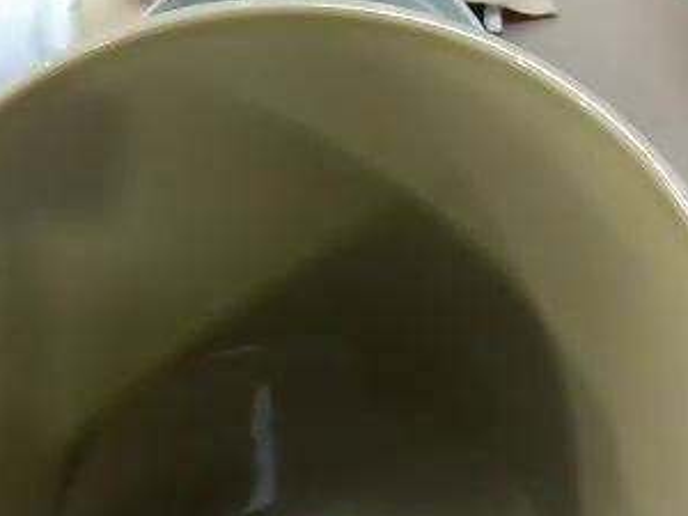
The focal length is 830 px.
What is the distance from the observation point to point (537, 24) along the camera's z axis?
57.9cm

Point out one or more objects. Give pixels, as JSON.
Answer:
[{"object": "cup", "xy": [287, 416]}]

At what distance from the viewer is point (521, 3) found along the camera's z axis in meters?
0.58

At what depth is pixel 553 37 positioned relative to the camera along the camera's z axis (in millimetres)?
571

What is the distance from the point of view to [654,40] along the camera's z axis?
1.835 feet

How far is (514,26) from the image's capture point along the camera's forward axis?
579mm

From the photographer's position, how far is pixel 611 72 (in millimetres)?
551
